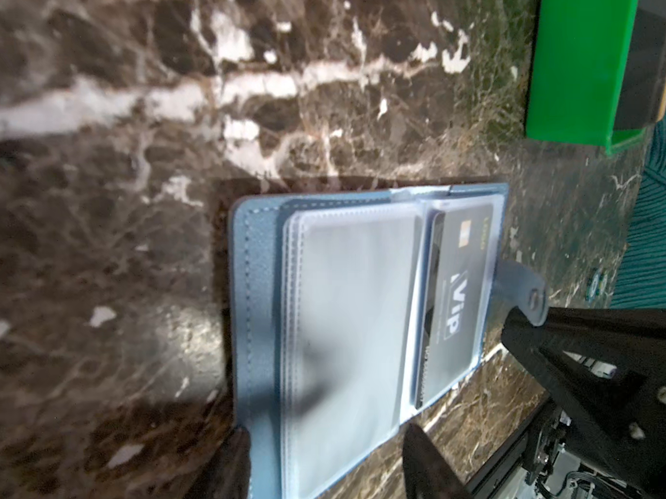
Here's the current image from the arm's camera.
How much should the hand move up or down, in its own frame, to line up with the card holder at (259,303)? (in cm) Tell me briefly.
It's 3.9 cm up in the gripper's frame.

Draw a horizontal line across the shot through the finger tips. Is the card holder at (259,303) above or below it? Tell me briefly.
The card holder at (259,303) appears above the finger tips in the shot.

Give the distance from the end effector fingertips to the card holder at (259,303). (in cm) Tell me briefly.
That's about 4.3 cm.

